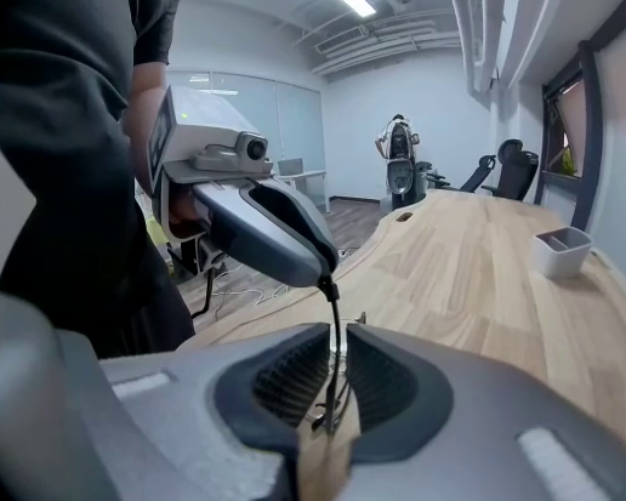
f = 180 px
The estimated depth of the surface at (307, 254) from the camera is 11 centimeters.
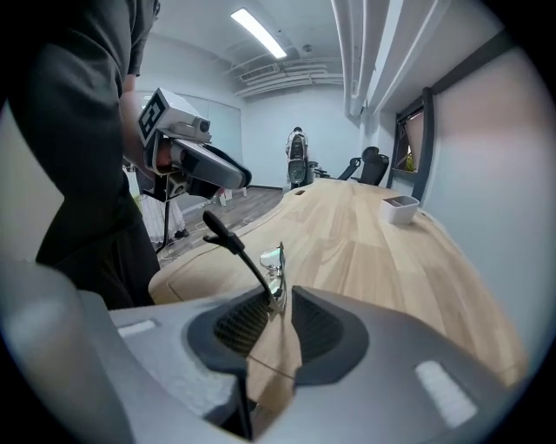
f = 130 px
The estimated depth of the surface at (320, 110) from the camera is 249 centimeters.
